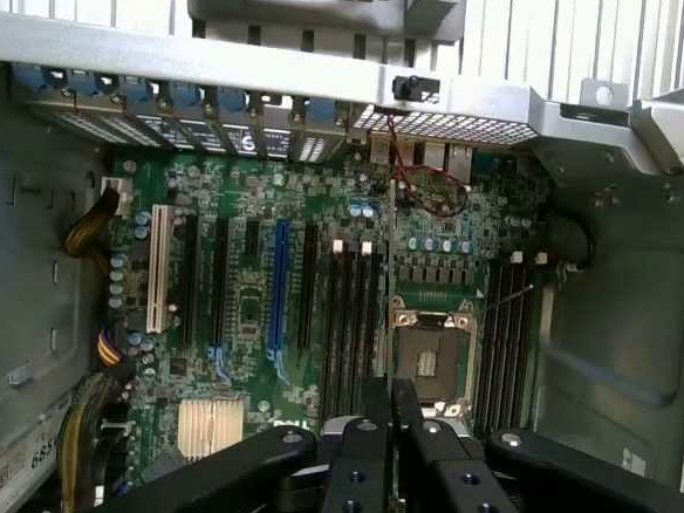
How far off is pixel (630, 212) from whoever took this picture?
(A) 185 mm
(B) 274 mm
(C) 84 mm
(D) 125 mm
B
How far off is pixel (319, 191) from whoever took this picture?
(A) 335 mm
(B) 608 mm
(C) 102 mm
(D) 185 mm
A
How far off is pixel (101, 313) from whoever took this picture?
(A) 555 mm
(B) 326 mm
B
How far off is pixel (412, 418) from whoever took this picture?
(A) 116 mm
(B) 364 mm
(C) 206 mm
A
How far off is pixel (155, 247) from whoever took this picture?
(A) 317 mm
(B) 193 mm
A
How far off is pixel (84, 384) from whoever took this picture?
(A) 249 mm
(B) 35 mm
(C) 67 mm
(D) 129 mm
A
